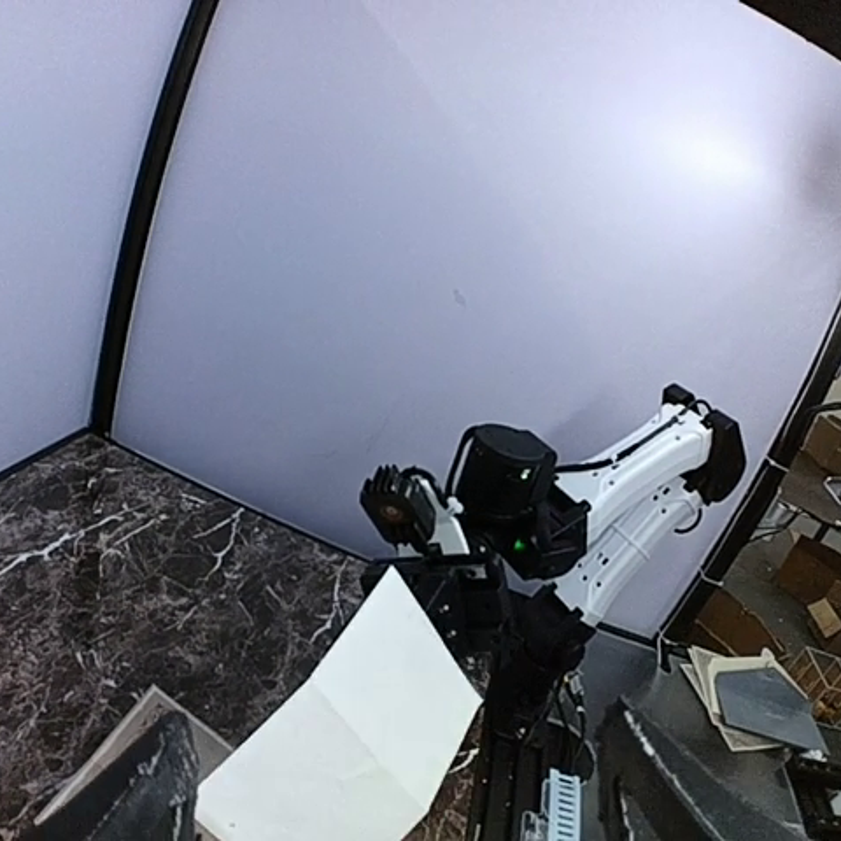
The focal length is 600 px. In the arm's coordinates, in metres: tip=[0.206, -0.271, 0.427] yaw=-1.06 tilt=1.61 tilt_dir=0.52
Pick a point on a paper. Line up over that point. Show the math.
Paper: pixel (349, 763)
Where the gripper would land: below the image
Offset right in the image ≈ 0.037 m
Offset up in the image ≈ 0.129 m
Image right, in the arm's axes = (cos(yaw), sin(yaw)) = (cos(-1.06), sin(-1.06)) = (0.489, -0.872)
Image up, in the arm's axes = (-sin(yaw), cos(yaw)) = (0.872, 0.489)
Move = offset right · image right + offset up · image up = 0.037 · (0.489, -0.872) + 0.129 · (0.872, 0.489) = (0.131, 0.031) m
Target = tip + move = (0.206, -0.271) + (0.131, 0.031) = (0.337, -0.240) m
Distance to move = √(0.131² + 0.031²) = 0.135 m
Lined up already (within 0.02 m)? 0.135 ≥ 0.02, so no
